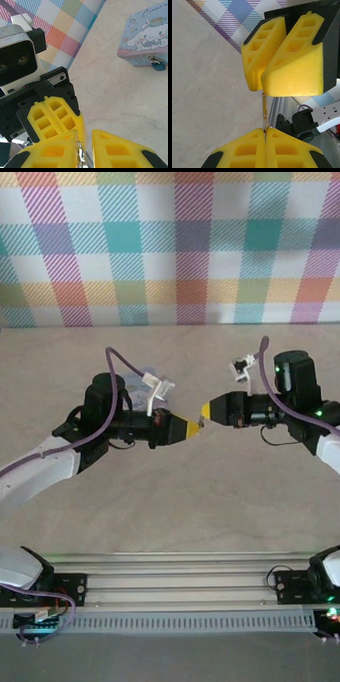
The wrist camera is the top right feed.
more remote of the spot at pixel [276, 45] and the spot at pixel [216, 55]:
the spot at pixel [216, 55]
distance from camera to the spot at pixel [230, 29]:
662mm
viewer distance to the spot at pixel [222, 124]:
362mm
